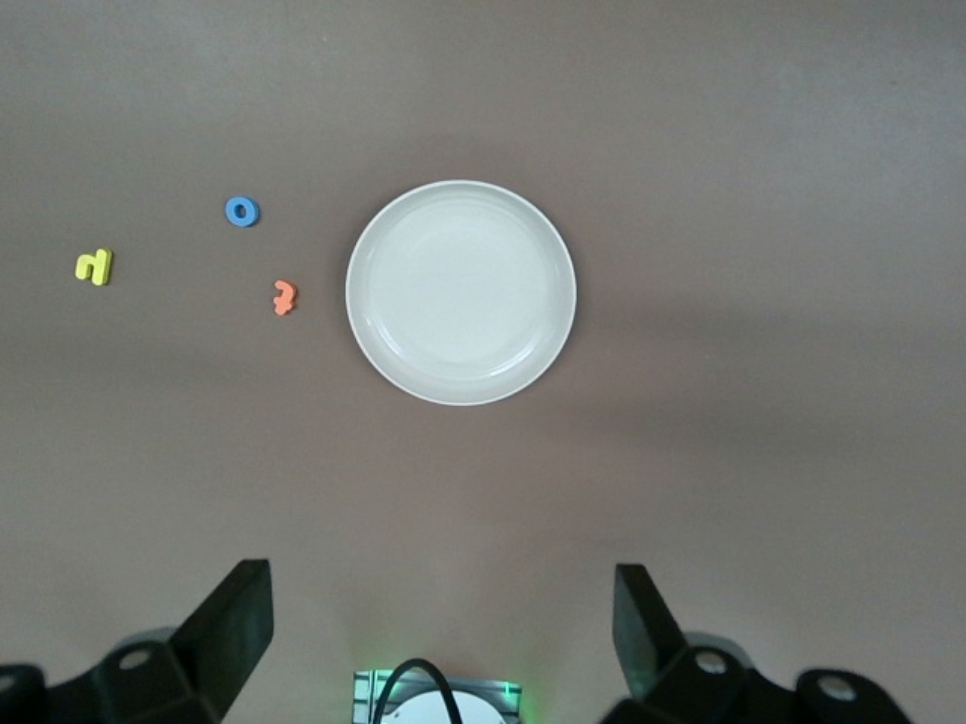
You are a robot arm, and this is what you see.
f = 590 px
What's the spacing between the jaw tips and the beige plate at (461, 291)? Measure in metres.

Distance from the claw tips to the beige plate at (461, 291) is estimated at 0.382 meters.

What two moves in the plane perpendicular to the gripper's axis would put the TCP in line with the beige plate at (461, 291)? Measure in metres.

To line the gripper up with the beige plate at (461, 291) in its own frame, it should move 0.009 meters left and 0.082 meters up.

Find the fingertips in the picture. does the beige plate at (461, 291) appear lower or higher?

The beige plate at (461, 291) is higher in the picture.

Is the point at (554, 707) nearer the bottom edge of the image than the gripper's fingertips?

Yes.

